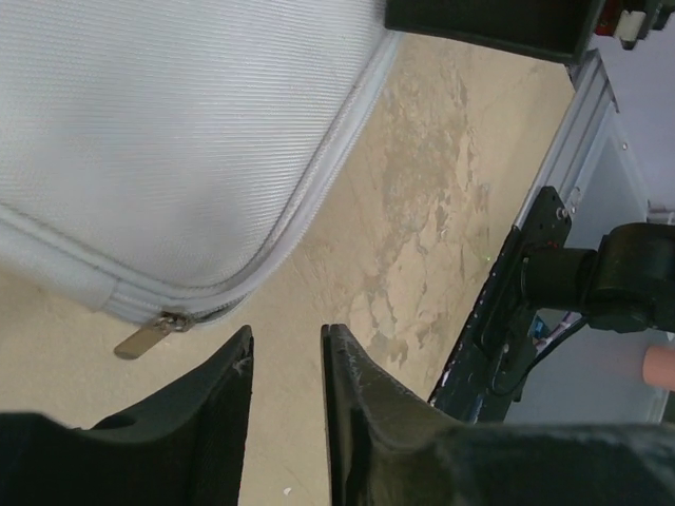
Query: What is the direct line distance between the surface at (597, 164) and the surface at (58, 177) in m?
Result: 0.622 m
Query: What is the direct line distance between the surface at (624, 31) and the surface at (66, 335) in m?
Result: 0.271 m
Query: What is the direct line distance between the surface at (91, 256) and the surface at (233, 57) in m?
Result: 0.086 m
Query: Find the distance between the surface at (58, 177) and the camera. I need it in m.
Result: 0.136 m
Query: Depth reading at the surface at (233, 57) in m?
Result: 0.164 m
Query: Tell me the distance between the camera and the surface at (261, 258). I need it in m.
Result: 0.183 m
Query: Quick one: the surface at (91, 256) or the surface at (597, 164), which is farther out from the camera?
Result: the surface at (597, 164)
